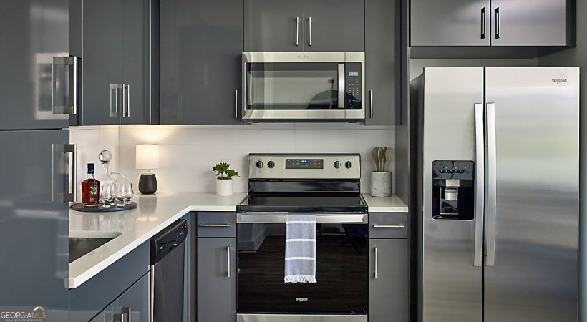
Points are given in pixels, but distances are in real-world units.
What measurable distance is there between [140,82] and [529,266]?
232cm

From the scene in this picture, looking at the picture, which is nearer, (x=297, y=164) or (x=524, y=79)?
(x=524, y=79)

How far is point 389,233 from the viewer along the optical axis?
9.93 feet

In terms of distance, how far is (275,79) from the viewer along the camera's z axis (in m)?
3.26

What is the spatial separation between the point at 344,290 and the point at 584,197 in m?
1.37

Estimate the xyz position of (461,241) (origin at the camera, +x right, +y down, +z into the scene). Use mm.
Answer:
(879, 422, 2895)

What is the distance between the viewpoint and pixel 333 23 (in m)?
3.30

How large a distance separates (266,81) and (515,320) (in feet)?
6.22

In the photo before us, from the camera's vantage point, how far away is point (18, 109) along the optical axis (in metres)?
1.16

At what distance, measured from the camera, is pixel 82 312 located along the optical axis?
5.12 ft

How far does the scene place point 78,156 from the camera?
3094 mm

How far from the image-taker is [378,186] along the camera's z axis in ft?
11.4

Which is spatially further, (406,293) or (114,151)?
(114,151)

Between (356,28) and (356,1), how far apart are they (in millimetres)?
162

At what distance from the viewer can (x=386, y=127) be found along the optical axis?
3.61 m

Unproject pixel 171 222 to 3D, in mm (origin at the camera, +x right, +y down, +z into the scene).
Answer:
(-583, 296, 2639)

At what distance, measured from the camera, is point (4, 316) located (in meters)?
1.13

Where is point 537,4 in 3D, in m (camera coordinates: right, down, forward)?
(1.37, -0.88, 3.10)

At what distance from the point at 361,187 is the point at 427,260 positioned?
847 mm

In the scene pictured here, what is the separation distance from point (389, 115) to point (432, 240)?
0.79 m
